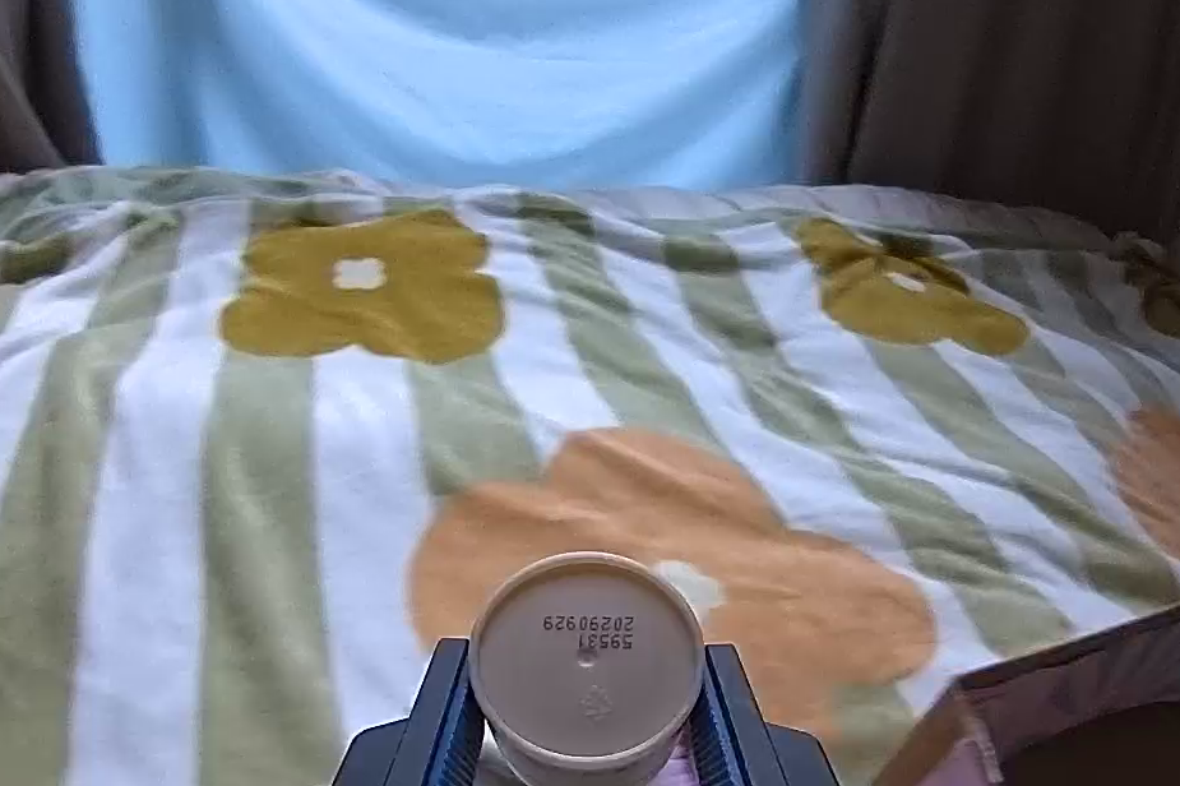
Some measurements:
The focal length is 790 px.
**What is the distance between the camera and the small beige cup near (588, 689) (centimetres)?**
Estimated at 11.0 cm.

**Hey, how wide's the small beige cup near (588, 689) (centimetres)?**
Probably around 3.4 cm.

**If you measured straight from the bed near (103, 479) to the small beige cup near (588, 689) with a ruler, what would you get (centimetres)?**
41.1 cm

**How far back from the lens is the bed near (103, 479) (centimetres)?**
It's roughly 40.3 cm from the lens.

